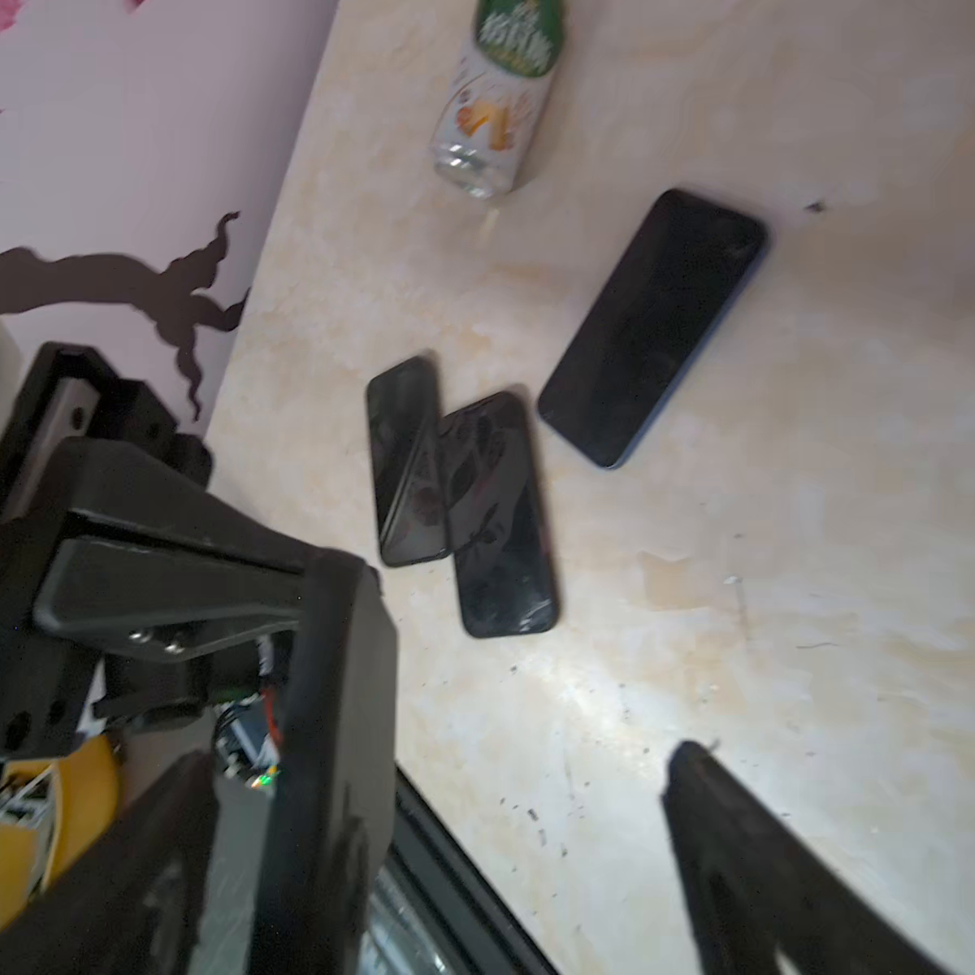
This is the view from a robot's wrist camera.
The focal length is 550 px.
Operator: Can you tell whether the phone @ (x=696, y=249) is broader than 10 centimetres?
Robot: no
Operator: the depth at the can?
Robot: 34.3 centimetres or so.
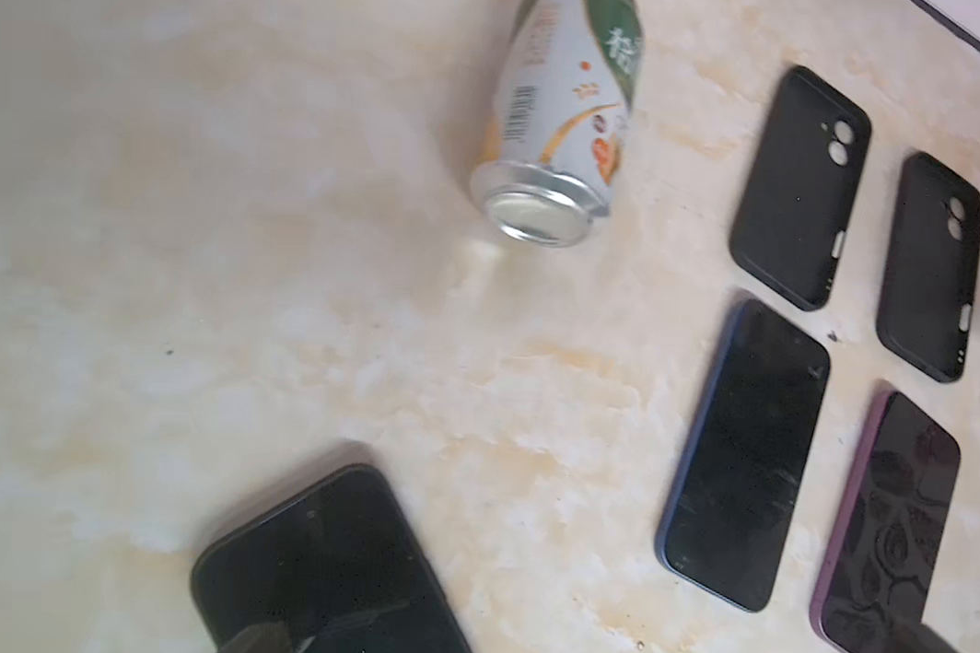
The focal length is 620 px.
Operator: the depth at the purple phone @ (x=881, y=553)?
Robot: 35.6 centimetres or so.
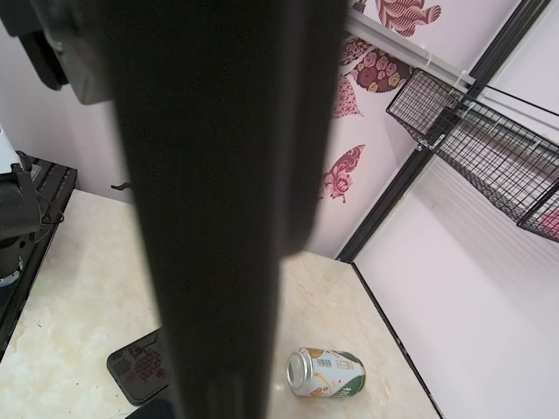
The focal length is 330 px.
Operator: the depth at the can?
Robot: 47.4 centimetres or so.
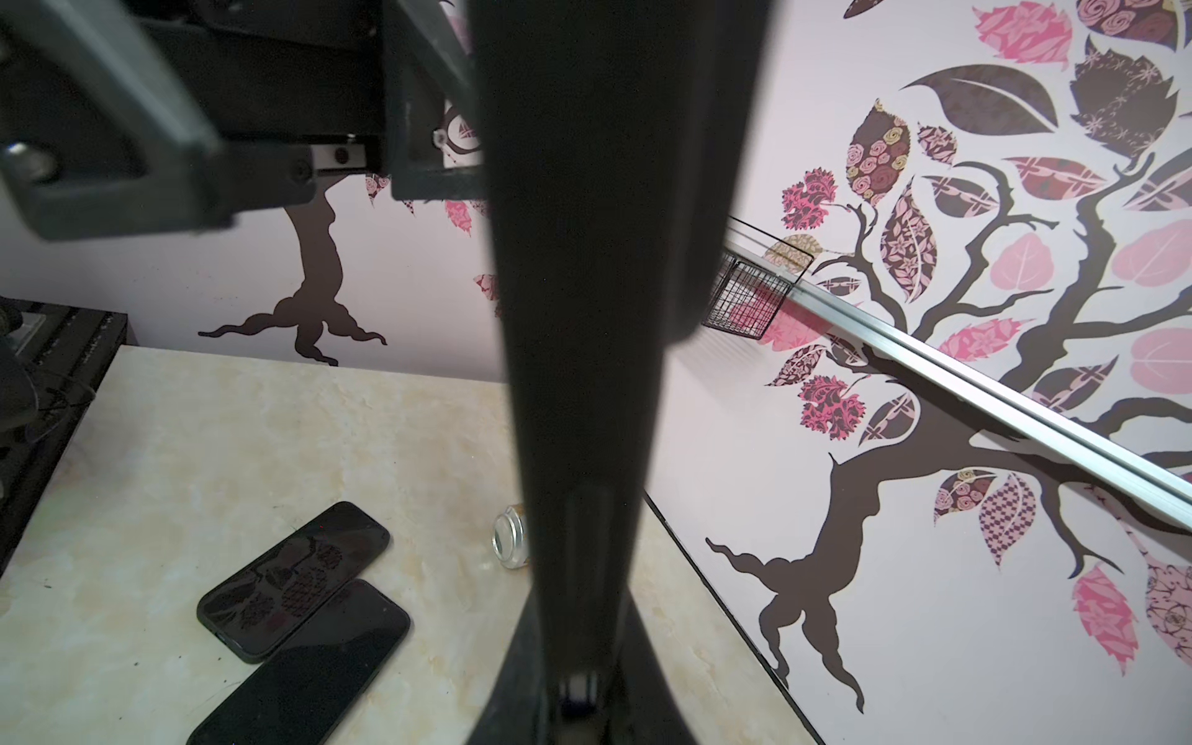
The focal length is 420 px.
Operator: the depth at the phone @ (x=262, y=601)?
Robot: 35.7 centimetres or so.
